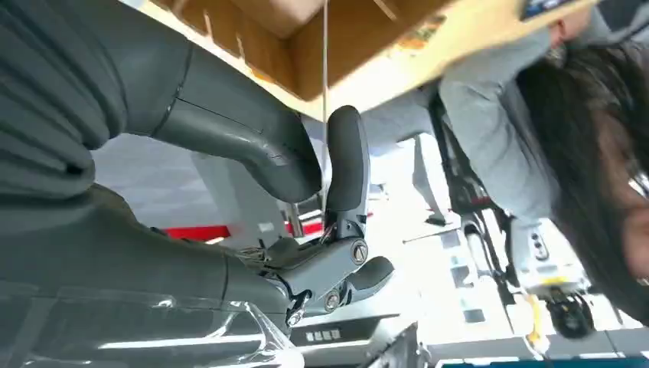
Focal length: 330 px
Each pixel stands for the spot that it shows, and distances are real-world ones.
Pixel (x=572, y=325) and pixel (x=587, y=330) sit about 6 cm from each other.
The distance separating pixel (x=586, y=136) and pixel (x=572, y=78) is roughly 12 cm.
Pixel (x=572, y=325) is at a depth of 159 cm.
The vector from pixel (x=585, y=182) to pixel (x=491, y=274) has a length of 133 cm.
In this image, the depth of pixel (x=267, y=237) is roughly 117 cm.
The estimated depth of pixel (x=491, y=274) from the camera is 176 cm.
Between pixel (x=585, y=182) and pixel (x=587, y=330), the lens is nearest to pixel (x=585, y=182).
